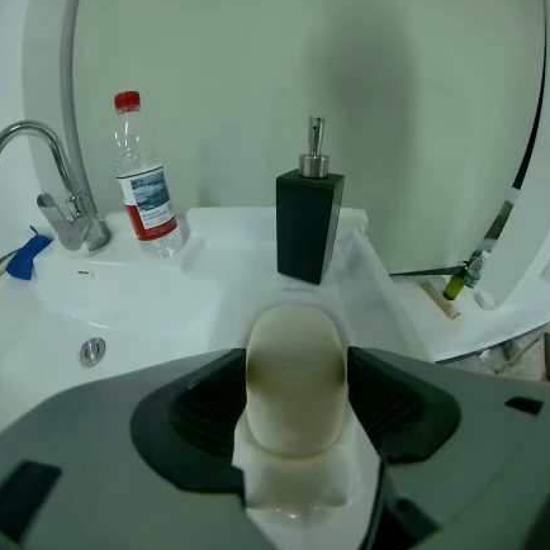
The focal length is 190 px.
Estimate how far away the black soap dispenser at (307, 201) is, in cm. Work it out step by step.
Real size ≈ 18.7 cm
Edges: (296, 278), (319, 118)
Size in the image = √((319 − 296)² + (278 − 118)²) = 162 px
Distance from the camera = focal length × real size ÷ size in the image = 190 × 18.7 ÷ 162 = 21.9 cm
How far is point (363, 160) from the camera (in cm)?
45.2
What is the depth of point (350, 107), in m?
0.38
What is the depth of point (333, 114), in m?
0.39
